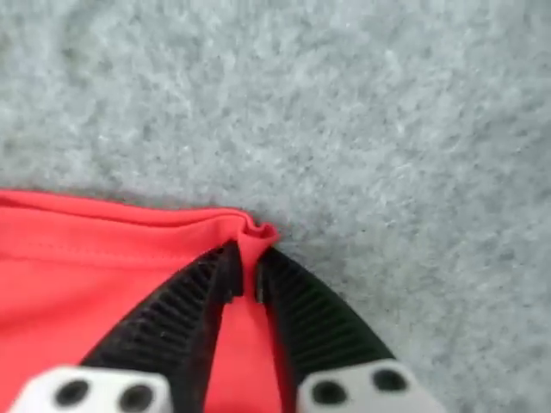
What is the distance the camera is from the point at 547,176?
11.0cm

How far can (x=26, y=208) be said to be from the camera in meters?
0.111

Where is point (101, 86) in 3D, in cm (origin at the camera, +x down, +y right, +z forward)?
(-3.0, -4.4, 10.2)

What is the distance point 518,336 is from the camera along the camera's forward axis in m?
0.132

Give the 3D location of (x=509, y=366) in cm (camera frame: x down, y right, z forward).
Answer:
(5.8, 8.3, 13.7)

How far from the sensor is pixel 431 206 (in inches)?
4.49

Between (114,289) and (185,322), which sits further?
(114,289)

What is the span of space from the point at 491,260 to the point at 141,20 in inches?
4.70

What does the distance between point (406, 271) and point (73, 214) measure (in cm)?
10.0

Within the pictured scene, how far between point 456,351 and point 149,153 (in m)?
0.120

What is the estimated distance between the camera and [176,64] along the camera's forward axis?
0.100 metres

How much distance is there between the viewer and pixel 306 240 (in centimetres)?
12.0

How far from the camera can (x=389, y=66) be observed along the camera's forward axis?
0.099 meters

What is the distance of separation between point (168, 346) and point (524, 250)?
0.348 feet

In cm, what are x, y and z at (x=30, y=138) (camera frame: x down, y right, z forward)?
(-1.7, -6.5, 10.7)

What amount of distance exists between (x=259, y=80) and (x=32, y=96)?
0.195ft

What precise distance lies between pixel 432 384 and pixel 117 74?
144 mm

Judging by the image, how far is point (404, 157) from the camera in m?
0.109

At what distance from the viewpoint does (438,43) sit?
9.7cm

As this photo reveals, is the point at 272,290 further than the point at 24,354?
No
